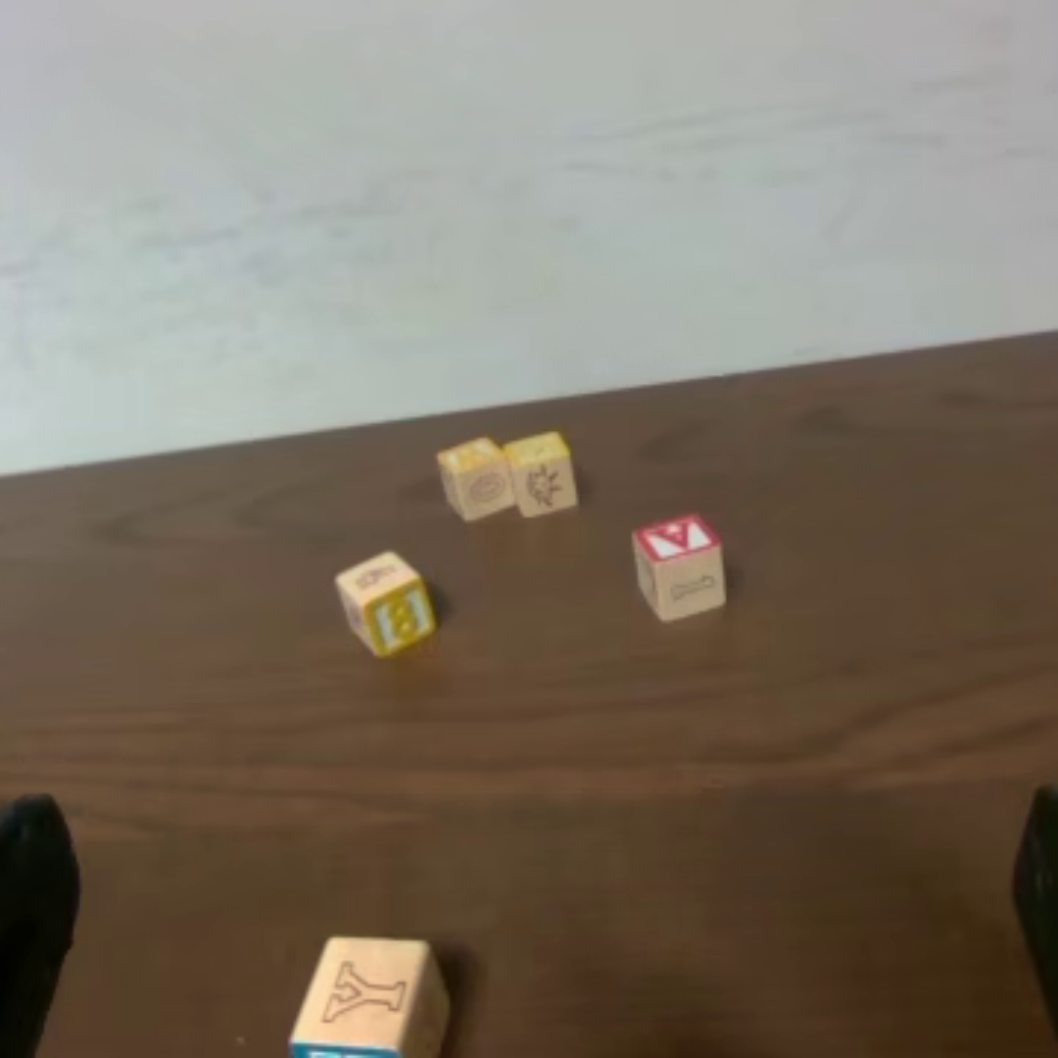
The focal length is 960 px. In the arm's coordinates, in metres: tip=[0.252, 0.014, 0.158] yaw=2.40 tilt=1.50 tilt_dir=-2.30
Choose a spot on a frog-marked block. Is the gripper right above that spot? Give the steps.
Frog-marked block: pixel (380, 586)
Spot straight below the gripper: below the image
Offset right in the image: about -0.089 m
Offset up in the image: about 0.269 m
Image right, in the arm's axes = (cos(yaw), sin(yaw)) = (cos(2.40), sin(2.40)) = (-0.737, 0.675)
Image up, in the arm's axes = (-sin(yaw), cos(yaw)) = (-0.675, -0.737)
Move = offset right * image right + offset up * image up = -0.089 * (-0.737, 0.675) + 0.269 * (-0.675, -0.737) = (-0.116, -0.258) m
New position = tip + move = (0.252, 0.014) + (-0.116, -0.258) = (0.136, -0.244) m
Distance to move = sqrt((-0.116)^2 + (-0.258)^2) = 0.283 m
Lined up (within 0.02 m)? 0.283 >= 0.02, so no
